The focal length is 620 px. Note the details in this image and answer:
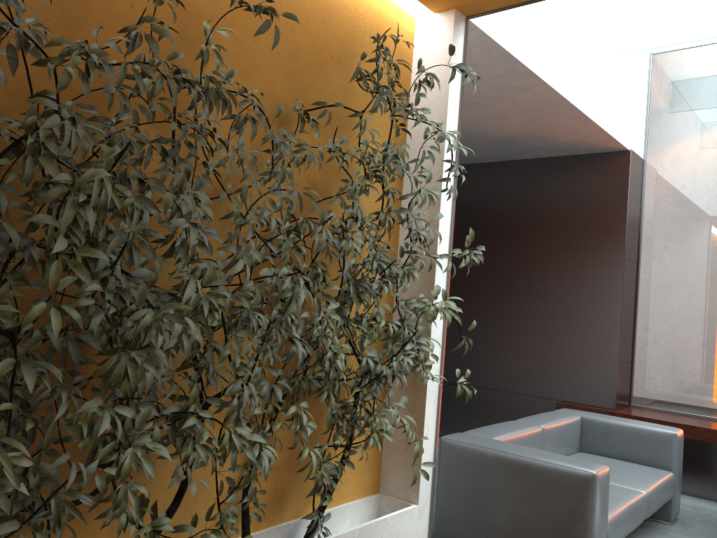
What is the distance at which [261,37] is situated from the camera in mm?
2586

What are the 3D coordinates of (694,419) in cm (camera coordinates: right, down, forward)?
(298, 133, 551)

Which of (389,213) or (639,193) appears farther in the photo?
(639,193)

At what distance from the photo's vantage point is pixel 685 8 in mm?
5147

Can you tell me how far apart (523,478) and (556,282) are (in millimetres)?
3143

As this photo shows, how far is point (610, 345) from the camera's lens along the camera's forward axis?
5713mm

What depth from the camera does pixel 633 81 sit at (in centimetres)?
579

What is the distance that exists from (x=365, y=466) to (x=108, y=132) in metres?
2.14

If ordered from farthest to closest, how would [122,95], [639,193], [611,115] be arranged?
[639,193] → [611,115] → [122,95]

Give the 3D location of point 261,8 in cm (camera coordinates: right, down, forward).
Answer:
(-33, -88, 210)

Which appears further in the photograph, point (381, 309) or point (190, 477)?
point (381, 309)

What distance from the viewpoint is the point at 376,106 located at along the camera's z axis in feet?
8.59

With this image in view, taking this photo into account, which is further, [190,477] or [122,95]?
[190,477]

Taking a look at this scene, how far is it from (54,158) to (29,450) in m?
0.90

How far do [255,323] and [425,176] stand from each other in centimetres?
127

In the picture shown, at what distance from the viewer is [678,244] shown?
5.87m

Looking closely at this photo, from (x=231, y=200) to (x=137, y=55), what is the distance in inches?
24.2

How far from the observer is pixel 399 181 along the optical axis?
11.1 feet

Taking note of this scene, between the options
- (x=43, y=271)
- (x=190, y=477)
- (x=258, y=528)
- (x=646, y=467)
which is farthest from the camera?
(x=646, y=467)

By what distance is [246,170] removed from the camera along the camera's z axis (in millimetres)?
2270

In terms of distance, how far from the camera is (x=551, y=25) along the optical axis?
4.28 m

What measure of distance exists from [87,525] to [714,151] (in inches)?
233

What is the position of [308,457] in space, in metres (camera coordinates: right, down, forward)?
(-0.23, 0.88, 2.89)
